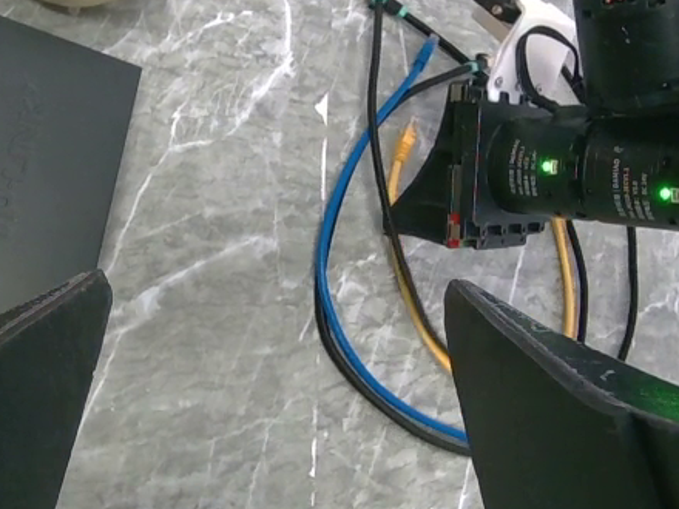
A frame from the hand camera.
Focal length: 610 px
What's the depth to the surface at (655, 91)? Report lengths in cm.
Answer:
around 26.2 centimetres
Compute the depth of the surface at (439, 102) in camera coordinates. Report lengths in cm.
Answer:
around 49.9 centimetres
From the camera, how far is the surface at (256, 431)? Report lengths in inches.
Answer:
around 14.1 inches
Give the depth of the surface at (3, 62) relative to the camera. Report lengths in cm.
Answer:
around 29.1 centimetres
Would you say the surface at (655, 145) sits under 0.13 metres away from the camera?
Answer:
no
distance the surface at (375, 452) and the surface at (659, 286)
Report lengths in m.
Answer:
around 0.379 metres
